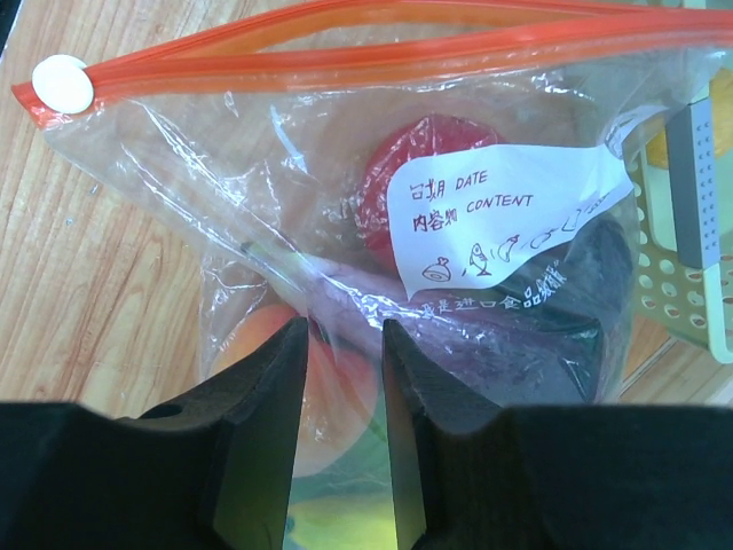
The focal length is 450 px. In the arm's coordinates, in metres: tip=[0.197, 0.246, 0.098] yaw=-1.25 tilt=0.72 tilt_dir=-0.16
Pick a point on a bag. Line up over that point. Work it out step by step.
Bag: pixel (397, 220)
Spot straight below the gripper: (321, 308)
Offset right in the picture ≈ 0.018 m
Offset up in the picture ≈ 0.036 m
Picture right, in the arm's axes = (cos(yaw), sin(yaw)) = (cos(-1.25), sin(-1.25)) = (0.315, -0.949)
Picture up, in the arm's axes = (-sin(yaw), cos(yaw)) = (0.949, 0.315)
Move = offset right · picture right + offset up · picture up = 0.018 · (0.315, -0.949) + 0.036 · (0.949, 0.315) = (0.040, -0.006) m
New position = tip + move = (0.197, 0.246) + (0.040, -0.006) = (0.237, 0.240) m
Length of the move = √(0.040² + (-0.006)²) = 0.040 m
Lined up before the move (within 0.02 m)? 0.040 ≥ 0.02, so no
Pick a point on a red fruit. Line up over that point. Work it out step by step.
Red fruit: pixel (436, 134)
Spot straight below the gripper: (321, 308)
Offset right in the picture ≈ 0.029 m
Offset up in the picture ≈ 0.063 m
Picture right, in the arm's axes = (cos(yaw), sin(yaw)) = (cos(-1.25), sin(-1.25)) = (0.315, -0.949)
Picture up, in the arm's axes = (-sin(yaw), cos(yaw)) = (0.949, 0.315)
Move = offset right · picture right + offset up · picture up = 0.029 · (0.315, -0.949) + 0.063 · (0.949, 0.315) = (0.069, -0.008) m
New position = tip + move = (0.197, 0.246) + (0.069, -0.008) = (0.266, 0.238) m
Length of the move = √(0.069² + (-0.008)²) = 0.069 m
Lined up before the move (within 0.02 m)? 0.069 ≥ 0.02, so no
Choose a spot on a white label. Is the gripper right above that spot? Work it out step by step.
White label: pixel (477, 211)
Spot straight below the gripper: (321, 308)
Offset right in the picture ≈ 0.044 m
Offset up in the picture ≈ 0.039 m
Picture right, in the arm's axes = (cos(yaw), sin(yaw)) = (cos(-1.25), sin(-1.25)) = (0.315, -0.949)
Picture up, in the arm's axes = (-sin(yaw), cos(yaw)) = (0.949, 0.315)
Move = offset right · picture right + offset up · picture up = 0.044 · (0.315, -0.949) + 0.039 · (0.949, 0.315) = (0.051, -0.029) m
New position = tip + move = (0.197, 0.246) + (0.051, -0.029) = (0.248, 0.217) m
Length of the move = √(0.051² + (-0.029)²) = 0.059 m
Lined up (within 0.02 m)? 0.059 ≥ 0.02, so no
